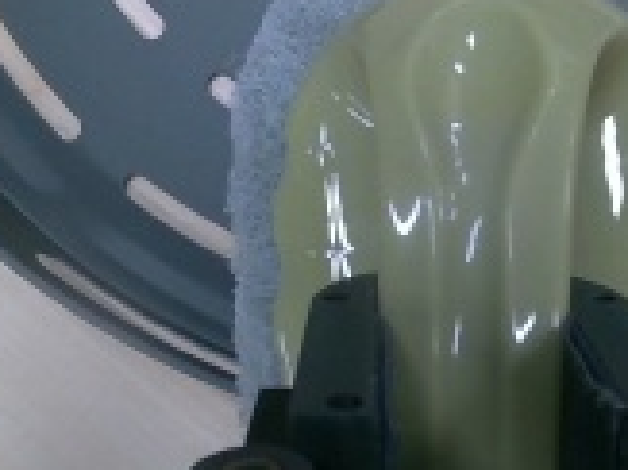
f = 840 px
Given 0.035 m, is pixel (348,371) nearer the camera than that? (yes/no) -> No
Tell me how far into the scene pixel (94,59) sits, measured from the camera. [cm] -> About 27.0 cm from the camera.
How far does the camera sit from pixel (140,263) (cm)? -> 26.7 cm.
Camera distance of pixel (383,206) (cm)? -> Around 10.1 cm.
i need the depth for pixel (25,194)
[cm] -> 27.2 cm, roughly.
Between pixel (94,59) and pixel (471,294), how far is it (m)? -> Around 0.205 m, point to point.
